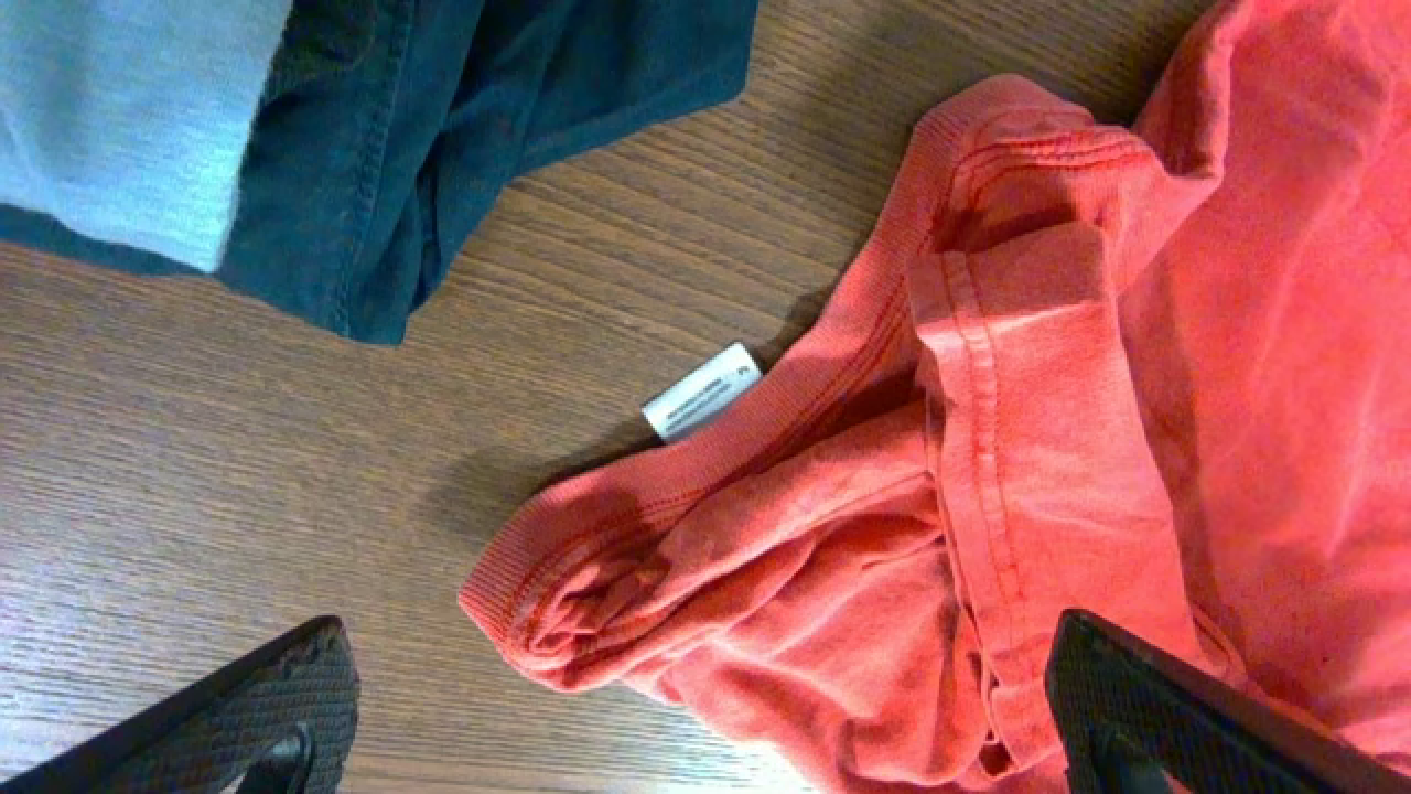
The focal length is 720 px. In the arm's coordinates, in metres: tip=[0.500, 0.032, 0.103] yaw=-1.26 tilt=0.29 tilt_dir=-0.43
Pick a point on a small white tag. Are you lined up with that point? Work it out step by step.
Small white tag: pixel (704, 395)
Spot straight below the gripper: (630, 426)
Error right in the picture ≈ 0.021 m
Error up in the picture ≈ 0.008 m
Picture right, in the arm's axes = (cos(yaw), sin(yaw)) = (cos(-1.26), sin(-1.26)) = (0.306, -0.952)
Picture up, in the arm's axes = (-sin(yaw), cos(yaw)) = (0.952, 0.306)
Move = error right * picture right + error up * picture up = 0.021 * (0.306, -0.952) + 0.008 * (0.952, 0.306) = (0.014, -0.018) m
Target = tip + move = (0.500, 0.032) + (0.014, -0.018) = (0.514, 0.014) m
Distance to move = sqrt(0.014^2 + (-0.018)^2) = 0.023 m
Lined up (within 0.02 m)? 0.023 >= 0.02, so no
